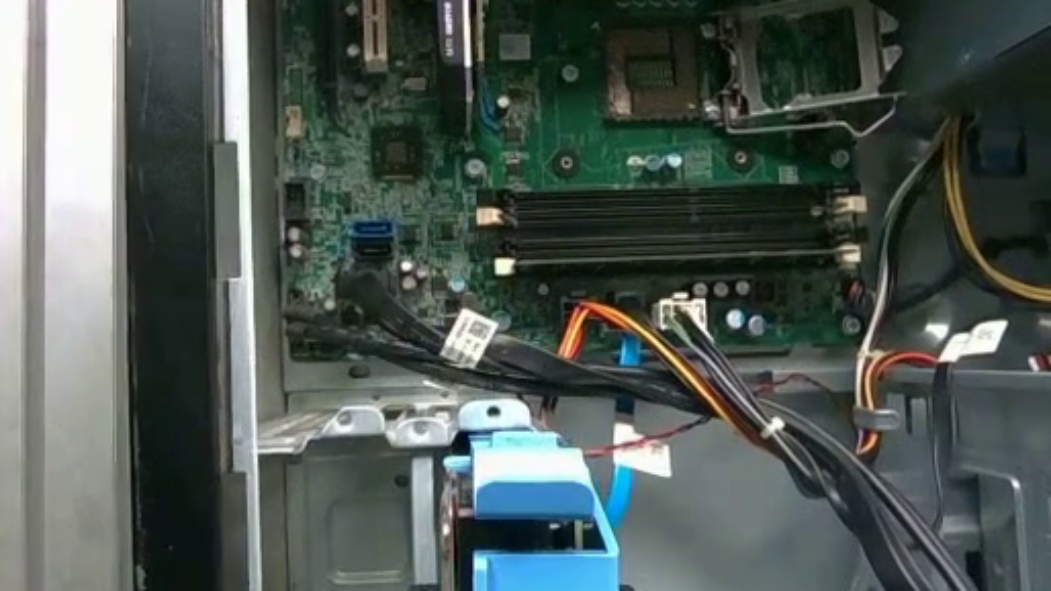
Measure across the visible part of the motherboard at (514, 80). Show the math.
True size ~ 24.8 cm
Opposite edges: (283, 80), (880, 80)
Size in pixels = 880 - 283 = 597 px
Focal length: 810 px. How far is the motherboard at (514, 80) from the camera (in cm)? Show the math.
Distance = focal length * true size / size in pixels = 810 * 24.8 / 597 = 33.6 cm
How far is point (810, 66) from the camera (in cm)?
34.8
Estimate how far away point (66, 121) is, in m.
0.363
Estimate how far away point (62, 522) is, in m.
0.353
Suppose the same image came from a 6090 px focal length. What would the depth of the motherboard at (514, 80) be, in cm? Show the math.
Distance = focal length * true size / size in pixels = 6090 * 24.8 / 597 = 253.0 cm
